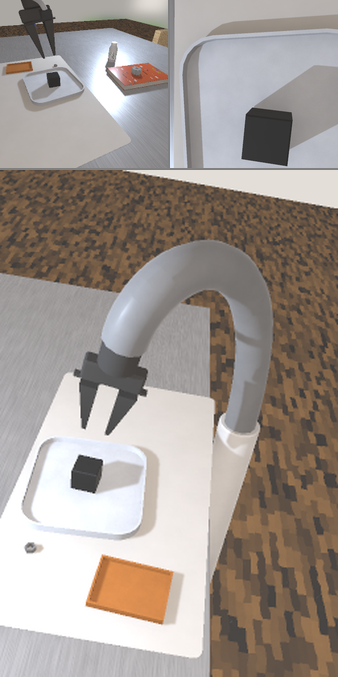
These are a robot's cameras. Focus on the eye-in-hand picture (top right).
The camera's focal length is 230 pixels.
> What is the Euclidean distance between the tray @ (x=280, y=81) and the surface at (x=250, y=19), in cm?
Just about 7.9cm.
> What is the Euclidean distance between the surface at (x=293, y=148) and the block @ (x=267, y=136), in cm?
Just about 5.9cm.
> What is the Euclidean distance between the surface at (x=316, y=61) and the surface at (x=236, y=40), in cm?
Just about 9.4cm.
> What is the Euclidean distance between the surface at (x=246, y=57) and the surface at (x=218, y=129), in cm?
Just about 9.2cm.
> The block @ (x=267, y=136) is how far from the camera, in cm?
21.8cm from the camera.
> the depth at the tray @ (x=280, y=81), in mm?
The depth is 259mm.
